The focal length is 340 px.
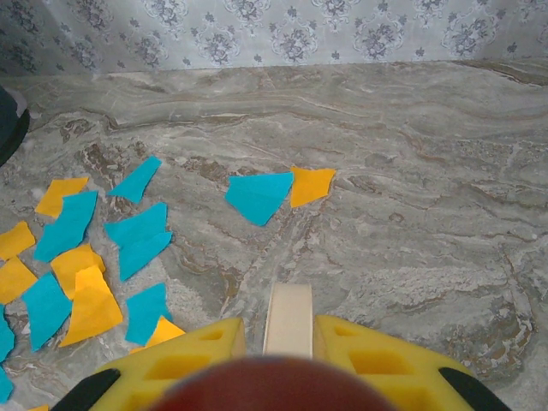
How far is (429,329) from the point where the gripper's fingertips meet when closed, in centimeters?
23.5

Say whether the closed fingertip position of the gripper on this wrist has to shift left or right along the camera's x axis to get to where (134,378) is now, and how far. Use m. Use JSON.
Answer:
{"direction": "left", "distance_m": 0.027}

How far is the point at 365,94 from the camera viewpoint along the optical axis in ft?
1.48

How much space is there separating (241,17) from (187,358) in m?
0.48

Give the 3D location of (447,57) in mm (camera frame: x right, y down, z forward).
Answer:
(242, -208, 465)

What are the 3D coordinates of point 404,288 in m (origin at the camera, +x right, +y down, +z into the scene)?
(0.116, 0.075, 0.299)

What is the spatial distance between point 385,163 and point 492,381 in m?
0.23

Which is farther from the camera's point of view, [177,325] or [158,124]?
[158,124]

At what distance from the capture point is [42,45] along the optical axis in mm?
536

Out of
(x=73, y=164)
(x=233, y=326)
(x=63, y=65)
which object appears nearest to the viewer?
(x=233, y=326)

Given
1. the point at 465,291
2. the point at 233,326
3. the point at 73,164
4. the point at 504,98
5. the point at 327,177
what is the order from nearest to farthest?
the point at 233,326
the point at 465,291
the point at 327,177
the point at 504,98
the point at 73,164

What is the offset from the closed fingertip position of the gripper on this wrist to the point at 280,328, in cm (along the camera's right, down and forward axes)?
(0.0, -0.2, -0.4)

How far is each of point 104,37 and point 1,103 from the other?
0.18 meters

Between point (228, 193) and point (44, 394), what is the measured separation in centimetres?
25.1

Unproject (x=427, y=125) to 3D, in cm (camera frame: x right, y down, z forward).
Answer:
(18.5, -9.8, 40.4)

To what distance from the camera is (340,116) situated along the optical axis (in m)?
0.43

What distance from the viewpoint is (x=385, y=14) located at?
0.43 m

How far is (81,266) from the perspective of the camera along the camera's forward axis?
1.165 feet

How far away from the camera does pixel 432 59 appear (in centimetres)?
47.0

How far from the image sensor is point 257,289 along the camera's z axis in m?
0.32

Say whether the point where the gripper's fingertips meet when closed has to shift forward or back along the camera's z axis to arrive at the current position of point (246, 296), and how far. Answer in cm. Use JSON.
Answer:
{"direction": "forward", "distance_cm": 22.2}

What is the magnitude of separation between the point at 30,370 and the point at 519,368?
41.4cm

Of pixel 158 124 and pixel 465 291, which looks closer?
pixel 465 291

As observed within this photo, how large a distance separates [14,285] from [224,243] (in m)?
0.23

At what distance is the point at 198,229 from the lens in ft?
1.20

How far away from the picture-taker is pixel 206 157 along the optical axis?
0.42 metres

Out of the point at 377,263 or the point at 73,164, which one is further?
the point at 73,164
